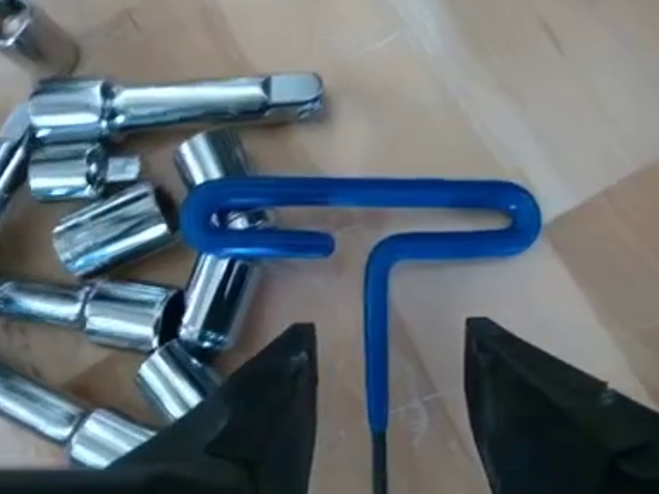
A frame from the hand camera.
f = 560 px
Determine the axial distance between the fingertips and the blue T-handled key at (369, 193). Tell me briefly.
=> Roughly 2.1 centimeters.
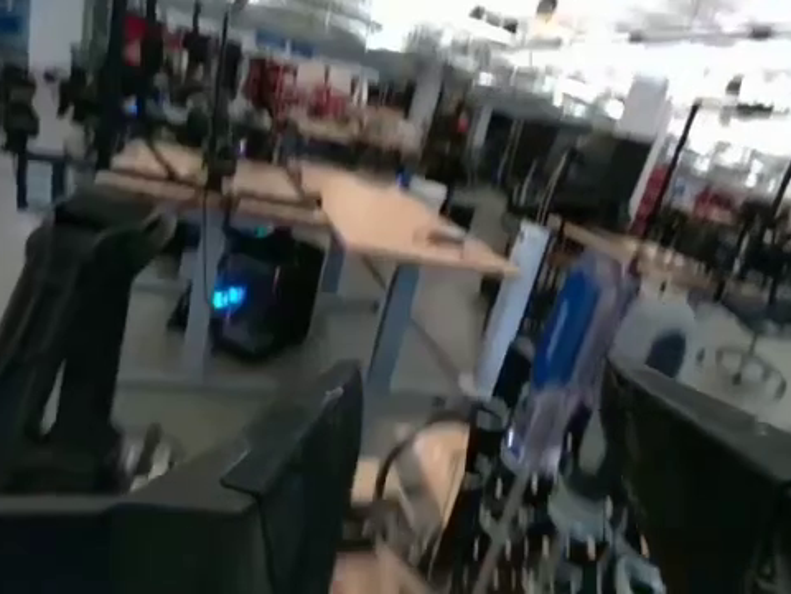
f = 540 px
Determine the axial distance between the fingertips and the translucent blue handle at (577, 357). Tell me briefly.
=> Roughly 11.8 centimeters.
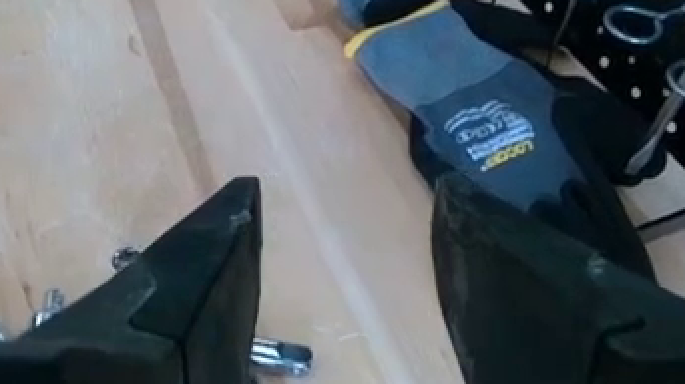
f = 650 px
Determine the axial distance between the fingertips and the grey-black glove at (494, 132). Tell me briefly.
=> Roughly 20.5 centimeters.
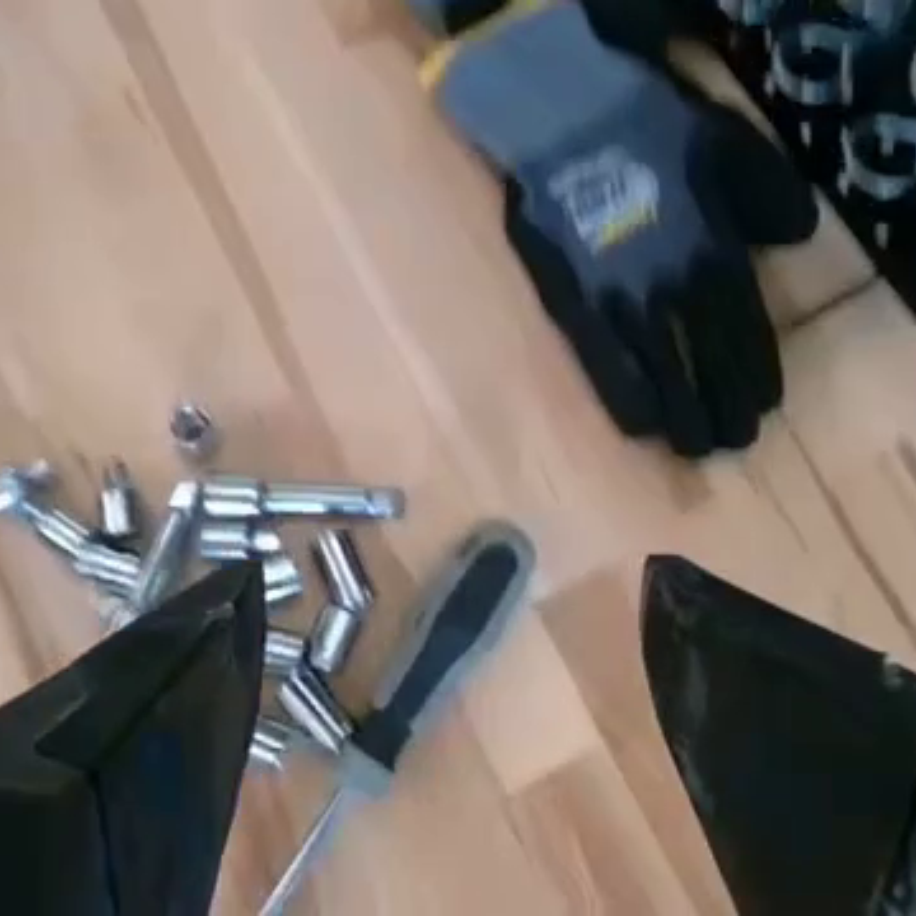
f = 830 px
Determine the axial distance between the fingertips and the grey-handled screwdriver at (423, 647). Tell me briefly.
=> Roughly 13.4 centimeters.
